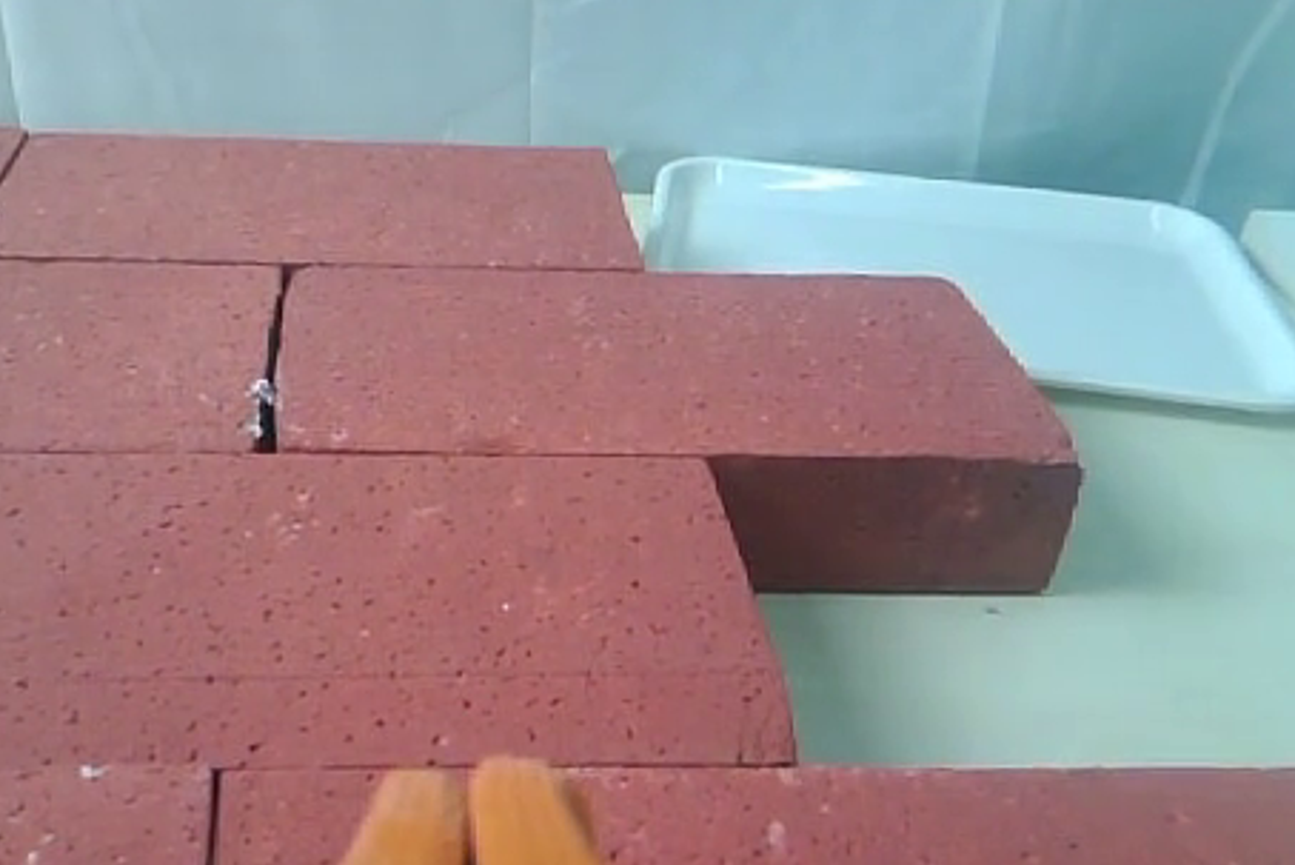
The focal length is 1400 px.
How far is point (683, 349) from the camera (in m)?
0.446
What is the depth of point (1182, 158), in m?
0.694
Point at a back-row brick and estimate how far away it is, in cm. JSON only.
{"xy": [888, 455], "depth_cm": 39.9}
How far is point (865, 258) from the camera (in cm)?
62.4
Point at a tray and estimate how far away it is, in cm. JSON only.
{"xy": [1116, 298], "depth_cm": 60.1}
